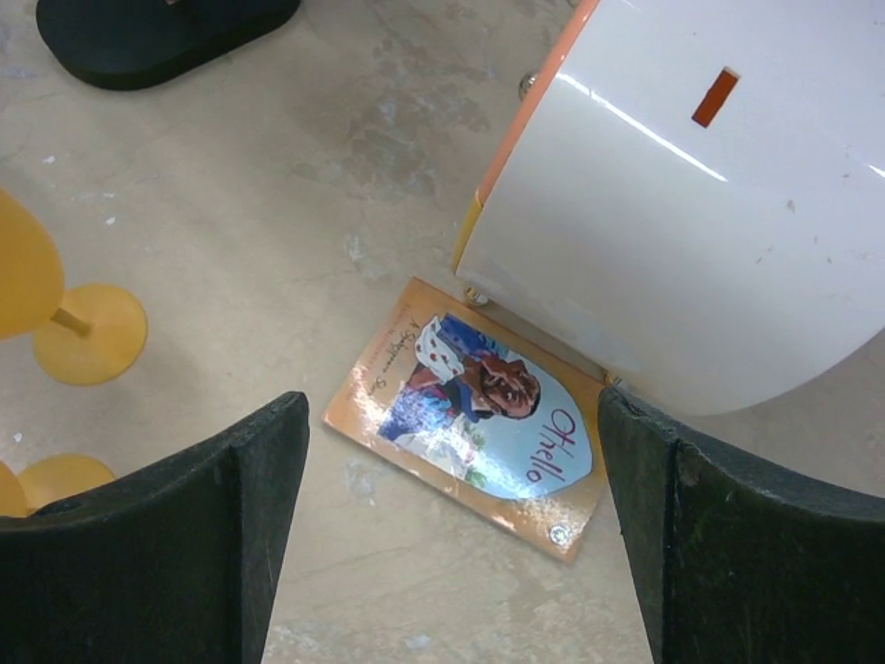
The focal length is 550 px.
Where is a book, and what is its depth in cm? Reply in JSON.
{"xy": [450, 394], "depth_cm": 39.5}
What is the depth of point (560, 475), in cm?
38.7
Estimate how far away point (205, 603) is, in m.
0.088
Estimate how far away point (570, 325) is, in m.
0.304
